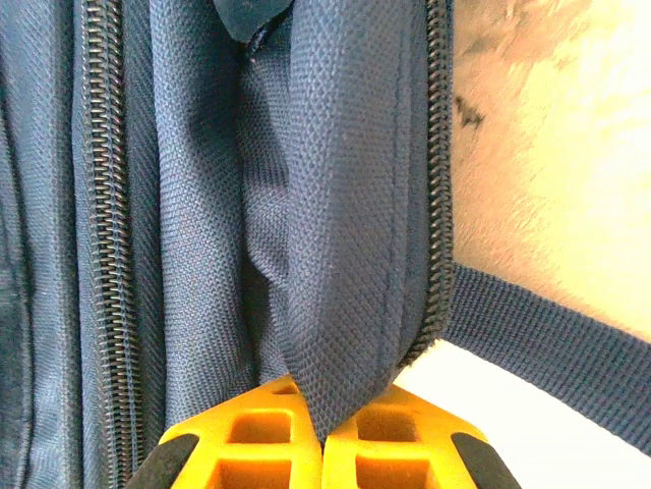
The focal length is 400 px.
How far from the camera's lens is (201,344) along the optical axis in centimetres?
10.0

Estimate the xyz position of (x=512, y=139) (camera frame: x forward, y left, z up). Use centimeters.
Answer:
(9.6, -4.5, 2.5)

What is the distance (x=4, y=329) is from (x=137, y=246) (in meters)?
0.092

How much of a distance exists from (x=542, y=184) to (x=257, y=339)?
81 millimetres

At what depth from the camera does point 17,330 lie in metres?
0.147

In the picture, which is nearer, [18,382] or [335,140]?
[335,140]

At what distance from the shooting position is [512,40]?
94mm

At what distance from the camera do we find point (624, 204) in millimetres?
84

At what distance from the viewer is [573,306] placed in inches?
3.62

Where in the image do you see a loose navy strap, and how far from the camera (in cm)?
(554, 352), 9.4 cm

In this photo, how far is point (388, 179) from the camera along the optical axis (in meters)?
0.067

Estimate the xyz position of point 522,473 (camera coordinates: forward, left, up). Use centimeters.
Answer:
(10.2, -5.0, -5.9)

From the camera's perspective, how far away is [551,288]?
0.094m

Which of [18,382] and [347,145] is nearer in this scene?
[347,145]

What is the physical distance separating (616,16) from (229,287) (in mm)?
104

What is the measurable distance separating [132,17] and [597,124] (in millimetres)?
106

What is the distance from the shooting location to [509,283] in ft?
0.322

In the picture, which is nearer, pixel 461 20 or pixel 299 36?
pixel 299 36
